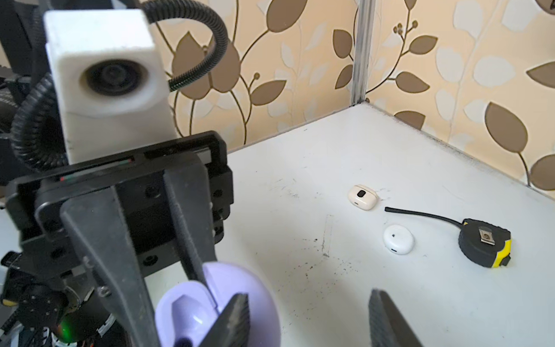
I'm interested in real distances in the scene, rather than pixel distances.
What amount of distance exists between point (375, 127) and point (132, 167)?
704mm

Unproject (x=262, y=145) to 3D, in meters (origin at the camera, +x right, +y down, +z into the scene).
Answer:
(-0.032, -0.067, 0.723)

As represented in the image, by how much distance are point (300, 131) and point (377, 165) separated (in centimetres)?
22.7

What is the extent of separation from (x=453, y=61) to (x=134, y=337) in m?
0.754

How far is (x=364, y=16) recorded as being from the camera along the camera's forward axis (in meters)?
0.776

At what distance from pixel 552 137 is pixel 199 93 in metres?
0.742

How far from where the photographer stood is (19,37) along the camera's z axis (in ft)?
0.645

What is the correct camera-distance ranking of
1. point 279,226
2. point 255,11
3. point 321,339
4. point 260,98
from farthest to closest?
point 260,98
point 255,11
point 279,226
point 321,339

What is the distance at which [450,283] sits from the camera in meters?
0.420

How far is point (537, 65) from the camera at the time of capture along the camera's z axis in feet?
1.600

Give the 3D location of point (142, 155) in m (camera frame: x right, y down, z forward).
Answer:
(-0.072, -0.010, 0.167)

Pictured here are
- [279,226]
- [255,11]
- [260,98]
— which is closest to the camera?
[279,226]

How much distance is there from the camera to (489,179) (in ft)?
1.899

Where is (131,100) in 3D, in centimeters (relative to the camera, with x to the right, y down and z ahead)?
(-5.8, -2.8, 12.2)

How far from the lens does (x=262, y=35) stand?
26.44 inches

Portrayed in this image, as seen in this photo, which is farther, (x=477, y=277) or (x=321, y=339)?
(x=477, y=277)

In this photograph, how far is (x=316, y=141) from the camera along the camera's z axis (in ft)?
2.372

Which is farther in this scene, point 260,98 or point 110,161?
point 260,98

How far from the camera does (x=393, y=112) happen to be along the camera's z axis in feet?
2.728

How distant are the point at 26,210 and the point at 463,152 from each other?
789mm

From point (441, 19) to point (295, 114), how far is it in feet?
1.444

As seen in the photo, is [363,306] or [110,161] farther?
[363,306]

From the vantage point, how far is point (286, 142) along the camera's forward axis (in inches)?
28.57
